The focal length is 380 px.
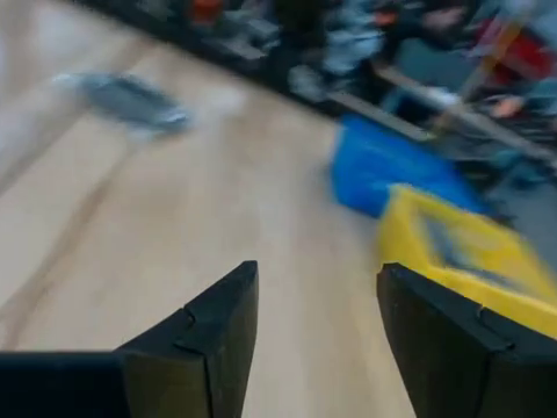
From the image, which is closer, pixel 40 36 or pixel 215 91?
pixel 40 36

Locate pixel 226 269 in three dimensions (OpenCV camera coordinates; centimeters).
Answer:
(-3.6, 4.3, 26.5)

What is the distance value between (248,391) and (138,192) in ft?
0.547

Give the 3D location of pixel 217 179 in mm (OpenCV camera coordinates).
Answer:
(-57, -27, 351)

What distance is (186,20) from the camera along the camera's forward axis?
0.552 meters

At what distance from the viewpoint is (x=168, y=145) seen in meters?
0.357

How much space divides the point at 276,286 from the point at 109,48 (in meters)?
0.381

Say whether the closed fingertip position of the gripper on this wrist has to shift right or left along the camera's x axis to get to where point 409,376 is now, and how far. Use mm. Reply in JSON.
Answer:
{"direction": "right", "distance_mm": 19}

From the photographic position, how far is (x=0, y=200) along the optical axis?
22.4cm

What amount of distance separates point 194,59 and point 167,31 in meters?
0.053

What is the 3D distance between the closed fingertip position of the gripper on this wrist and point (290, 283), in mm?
179

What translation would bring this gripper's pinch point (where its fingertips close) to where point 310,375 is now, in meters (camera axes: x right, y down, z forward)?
(0.008, 0.082, 0.119)

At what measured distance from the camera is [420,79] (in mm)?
2066

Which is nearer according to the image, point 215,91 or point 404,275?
point 404,275

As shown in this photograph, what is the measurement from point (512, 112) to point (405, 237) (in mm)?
2914

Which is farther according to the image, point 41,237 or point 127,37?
point 127,37

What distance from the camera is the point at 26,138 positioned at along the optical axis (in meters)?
0.276

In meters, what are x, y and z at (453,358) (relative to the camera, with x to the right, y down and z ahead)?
(0.032, 0.027, 0.068)

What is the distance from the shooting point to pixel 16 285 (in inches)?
7.43

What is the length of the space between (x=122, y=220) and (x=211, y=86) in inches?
12.53

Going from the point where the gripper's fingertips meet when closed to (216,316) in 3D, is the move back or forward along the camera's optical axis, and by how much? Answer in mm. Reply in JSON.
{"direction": "back", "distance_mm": 38}

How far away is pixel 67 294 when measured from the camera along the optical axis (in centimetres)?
19.7

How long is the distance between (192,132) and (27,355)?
0.381 m

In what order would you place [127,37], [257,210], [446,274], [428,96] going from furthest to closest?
[428,96] → [127,37] → [257,210] → [446,274]

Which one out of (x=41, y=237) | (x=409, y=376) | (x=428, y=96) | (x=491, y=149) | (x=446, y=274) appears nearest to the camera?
(x=409, y=376)

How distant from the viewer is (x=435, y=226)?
371 millimetres

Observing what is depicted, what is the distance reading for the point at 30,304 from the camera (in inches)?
7.26
